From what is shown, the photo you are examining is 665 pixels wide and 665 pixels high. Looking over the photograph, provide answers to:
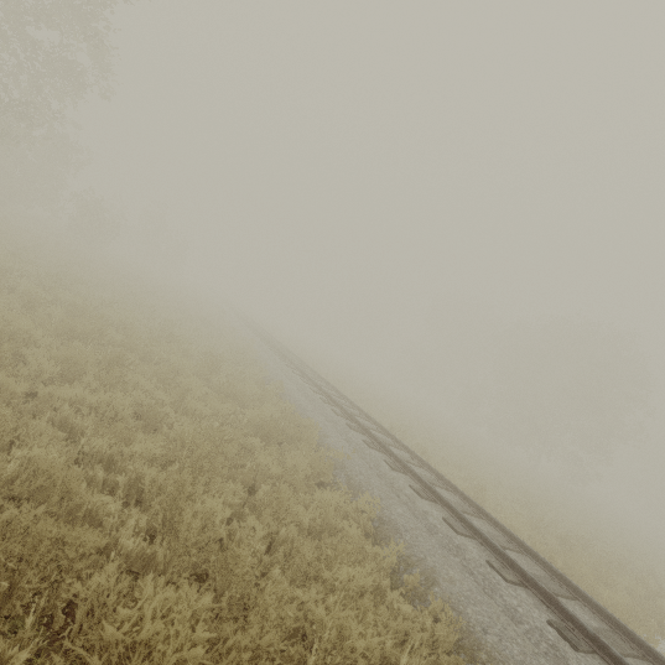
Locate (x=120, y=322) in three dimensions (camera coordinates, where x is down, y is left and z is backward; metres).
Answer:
(-0.24, 6.03, -11.57)

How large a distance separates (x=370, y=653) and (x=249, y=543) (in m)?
1.77

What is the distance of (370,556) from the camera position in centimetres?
538

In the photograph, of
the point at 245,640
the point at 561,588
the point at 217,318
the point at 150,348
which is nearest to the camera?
the point at 245,640

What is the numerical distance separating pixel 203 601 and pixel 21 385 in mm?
3701

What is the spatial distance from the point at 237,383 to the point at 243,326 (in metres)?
18.0

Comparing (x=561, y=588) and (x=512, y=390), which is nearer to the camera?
(x=561, y=588)

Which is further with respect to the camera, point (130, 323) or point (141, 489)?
point (130, 323)

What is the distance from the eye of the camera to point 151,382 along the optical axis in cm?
829

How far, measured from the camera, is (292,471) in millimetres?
7095

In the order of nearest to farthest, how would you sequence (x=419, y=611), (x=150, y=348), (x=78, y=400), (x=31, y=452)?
(x=31, y=452), (x=419, y=611), (x=78, y=400), (x=150, y=348)

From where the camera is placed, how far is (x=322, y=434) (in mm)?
10276

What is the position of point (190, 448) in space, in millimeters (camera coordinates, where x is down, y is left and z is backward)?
(1632, 1961, -5500)

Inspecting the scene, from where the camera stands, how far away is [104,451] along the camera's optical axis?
4913 mm

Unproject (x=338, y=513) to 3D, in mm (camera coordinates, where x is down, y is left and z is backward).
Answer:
(2984, -113, -6383)

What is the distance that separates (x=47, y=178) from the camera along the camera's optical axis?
28673 mm

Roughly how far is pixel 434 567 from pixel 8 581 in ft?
16.9

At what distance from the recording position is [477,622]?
15.8 feet

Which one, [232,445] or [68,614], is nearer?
[68,614]

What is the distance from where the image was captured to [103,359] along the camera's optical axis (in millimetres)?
7405
